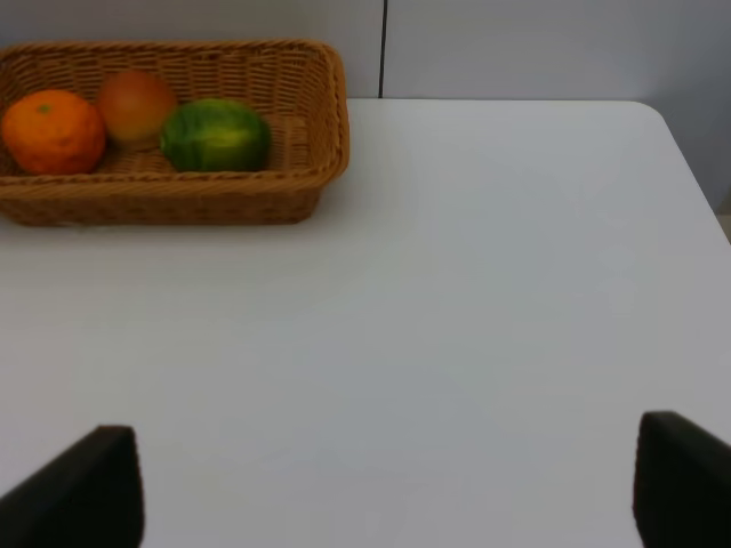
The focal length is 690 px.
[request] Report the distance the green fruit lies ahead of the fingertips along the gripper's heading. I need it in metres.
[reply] Approx. 0.424 m.
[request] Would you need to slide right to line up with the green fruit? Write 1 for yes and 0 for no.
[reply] 0
